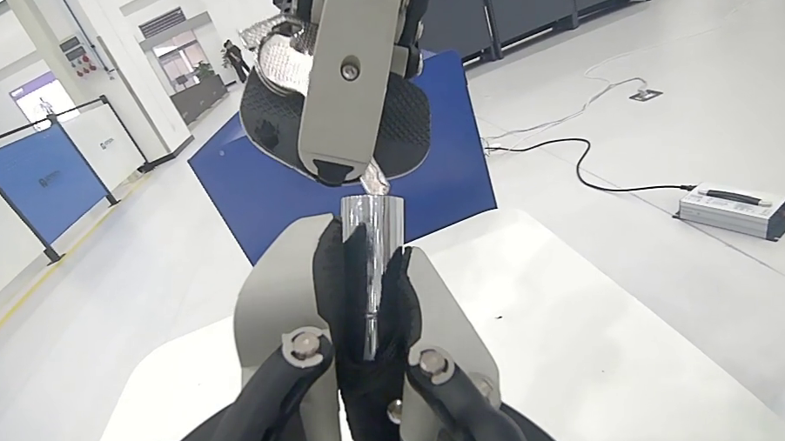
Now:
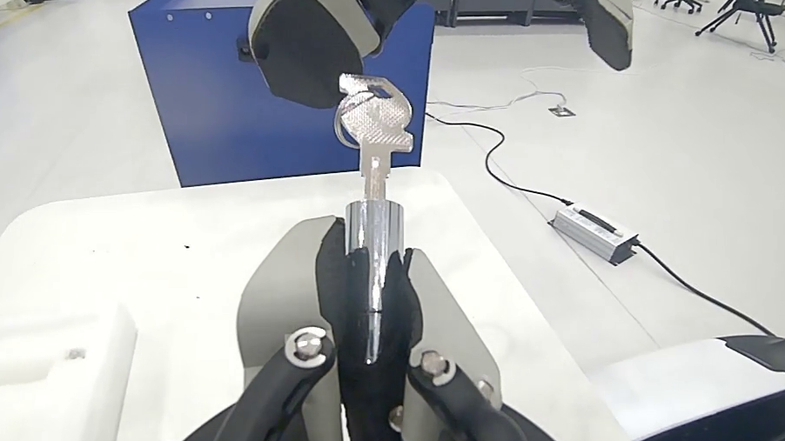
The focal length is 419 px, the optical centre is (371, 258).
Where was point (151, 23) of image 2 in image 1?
[209, 163]
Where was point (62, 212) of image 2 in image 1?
[171, 352]
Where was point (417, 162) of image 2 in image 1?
[493, 203]
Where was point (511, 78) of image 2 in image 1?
[577, 83]
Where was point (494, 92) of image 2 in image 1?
[564, 103]
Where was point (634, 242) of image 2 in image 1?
out of view
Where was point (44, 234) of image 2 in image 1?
[159, 377]
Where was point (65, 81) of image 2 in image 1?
[181, 226]
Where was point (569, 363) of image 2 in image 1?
[752, 405]
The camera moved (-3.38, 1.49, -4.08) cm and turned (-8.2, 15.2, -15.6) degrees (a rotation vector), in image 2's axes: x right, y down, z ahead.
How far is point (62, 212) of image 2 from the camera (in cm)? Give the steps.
Same point in image 1: (171, 352)
Lens distortion: too large to triangulate
Depth ≈ 53.9 cm
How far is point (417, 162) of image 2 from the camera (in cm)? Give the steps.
Same point in image 1: (493, 203)
Lens distortion: small
Corrected for the turn = (493, 203) rotated by (8.2, -15.2, 15.6) degrees = (399, 164)
Parallax in x = 399 - 417 = -18 px
Pixels from centre = 399 - 371 = 28 px
Depth = (focal length × move right - pixels from centre × move ahead) / parallax = (419 × (-3.38) - 28 × (-4.08)) / (-18) = (-1416.22 - (-114.24)) / (-18) = -1301.98 / (-18) = 72.3 cm
